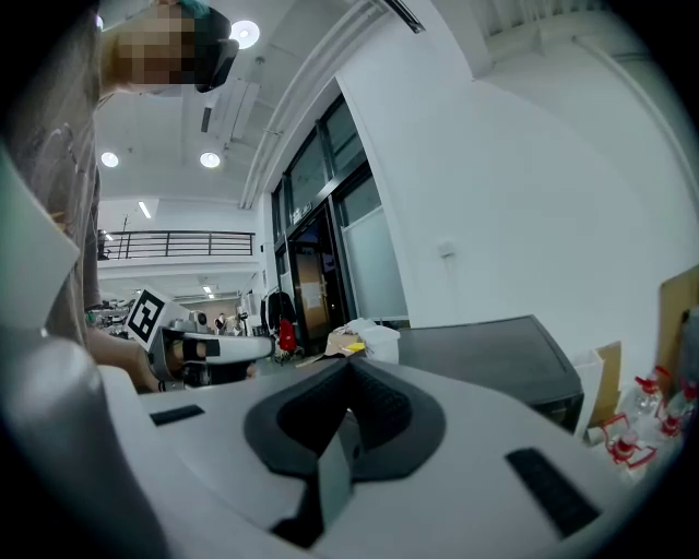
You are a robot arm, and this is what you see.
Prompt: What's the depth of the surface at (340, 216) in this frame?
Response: 88.1 inches

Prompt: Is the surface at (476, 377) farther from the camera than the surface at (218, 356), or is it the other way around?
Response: The surface at (476, 377)

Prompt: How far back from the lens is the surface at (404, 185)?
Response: 44.2 inches

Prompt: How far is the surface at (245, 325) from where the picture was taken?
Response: 142.3 inches

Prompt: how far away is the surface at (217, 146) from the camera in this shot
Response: 109.2 inches

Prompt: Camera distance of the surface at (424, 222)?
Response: 41.3 inches

